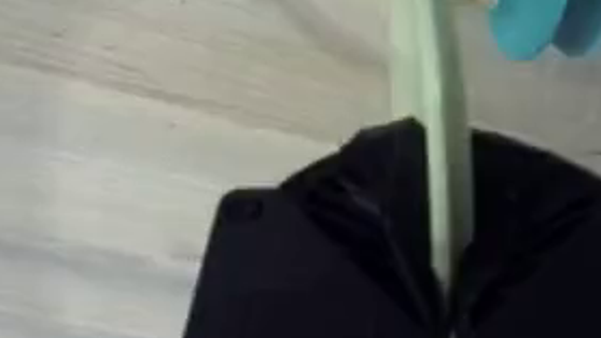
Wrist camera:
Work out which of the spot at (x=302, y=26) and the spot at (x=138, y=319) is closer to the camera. spot at (x=302, y=26)
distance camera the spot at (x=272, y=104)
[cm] 42.1
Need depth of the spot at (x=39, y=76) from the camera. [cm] 42.4
